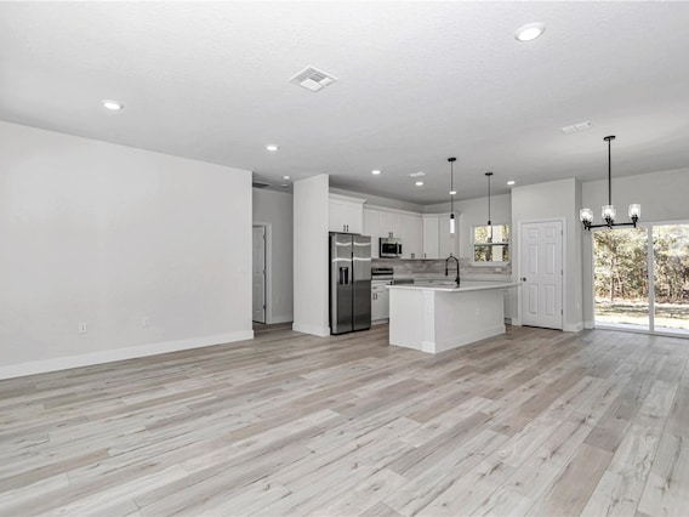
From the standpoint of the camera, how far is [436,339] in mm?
5182

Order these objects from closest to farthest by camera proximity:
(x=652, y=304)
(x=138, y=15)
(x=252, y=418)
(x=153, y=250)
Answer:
(x=138, y=15), (x=252, y=418), (x=153, y=250), (x=652, y=304)

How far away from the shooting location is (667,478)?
2202 mm

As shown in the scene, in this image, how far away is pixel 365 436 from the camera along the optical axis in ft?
8.86

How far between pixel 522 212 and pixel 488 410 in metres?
5.40

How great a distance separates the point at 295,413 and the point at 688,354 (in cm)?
558

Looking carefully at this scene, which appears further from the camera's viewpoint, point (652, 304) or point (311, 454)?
point (652, 304)

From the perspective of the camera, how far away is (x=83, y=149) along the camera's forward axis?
4554 millimetres

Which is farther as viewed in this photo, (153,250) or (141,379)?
(153,250)

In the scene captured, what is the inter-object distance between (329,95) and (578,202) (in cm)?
583

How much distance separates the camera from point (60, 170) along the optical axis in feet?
14.4

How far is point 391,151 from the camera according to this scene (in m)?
5.10

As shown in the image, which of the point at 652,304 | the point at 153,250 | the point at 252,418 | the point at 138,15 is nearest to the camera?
the point at 138,15

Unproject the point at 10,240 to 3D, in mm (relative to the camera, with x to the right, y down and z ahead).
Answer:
(-3791, -201, 4060)

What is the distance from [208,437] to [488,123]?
4.10 meters

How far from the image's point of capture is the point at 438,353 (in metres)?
5.12

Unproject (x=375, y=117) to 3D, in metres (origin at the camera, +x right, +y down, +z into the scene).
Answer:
(0.33, -1.52, 3.89)

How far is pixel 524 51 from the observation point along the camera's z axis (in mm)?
2672

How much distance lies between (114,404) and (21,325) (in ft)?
6.23

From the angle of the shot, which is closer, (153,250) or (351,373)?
(351,373)

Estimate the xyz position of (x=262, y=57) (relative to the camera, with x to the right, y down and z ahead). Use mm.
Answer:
(-617, -1516, 2724)

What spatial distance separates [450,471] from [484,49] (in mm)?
2886

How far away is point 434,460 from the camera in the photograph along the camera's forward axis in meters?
2.38
